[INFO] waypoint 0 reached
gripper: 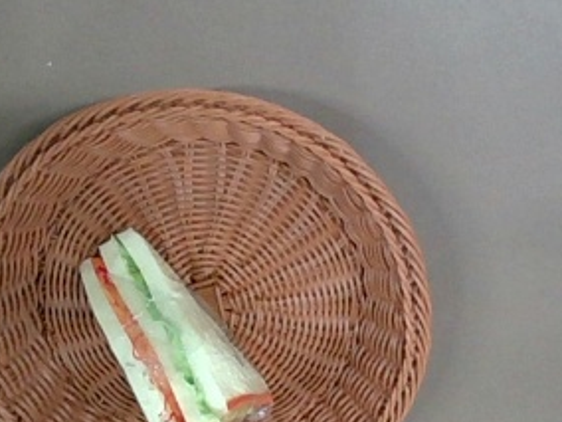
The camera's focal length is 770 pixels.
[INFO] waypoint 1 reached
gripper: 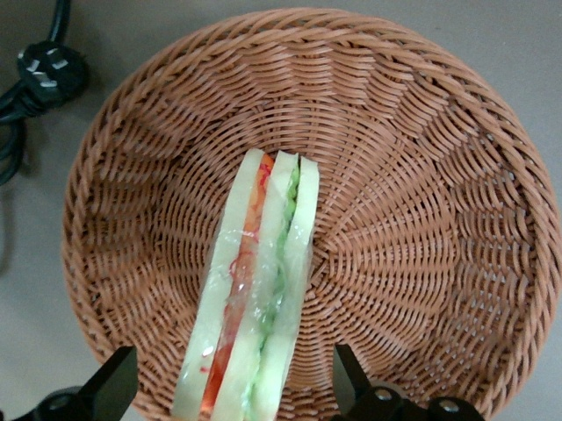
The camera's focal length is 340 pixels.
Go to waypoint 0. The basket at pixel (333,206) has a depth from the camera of 49.6 centimetres.
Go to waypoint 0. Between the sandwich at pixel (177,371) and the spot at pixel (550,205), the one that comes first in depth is the sandwich at pixel (177,371).
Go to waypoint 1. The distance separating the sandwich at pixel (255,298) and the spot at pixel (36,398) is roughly 29.1 centimetres.
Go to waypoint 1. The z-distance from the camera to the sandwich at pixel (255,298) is 16.2 centimetres.
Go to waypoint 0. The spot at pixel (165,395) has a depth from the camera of 42.8 centimetres.
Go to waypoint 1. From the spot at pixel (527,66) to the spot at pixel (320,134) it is 13.4 centimetres.
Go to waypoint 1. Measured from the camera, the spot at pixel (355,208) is 22.3 centimetres away.
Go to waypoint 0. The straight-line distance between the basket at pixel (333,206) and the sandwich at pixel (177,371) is 14.6 centimetres.
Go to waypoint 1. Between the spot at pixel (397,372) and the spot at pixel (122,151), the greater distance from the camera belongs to the spot at pixel (397,372).
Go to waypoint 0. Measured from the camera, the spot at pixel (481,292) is 52.6 centimetres away.
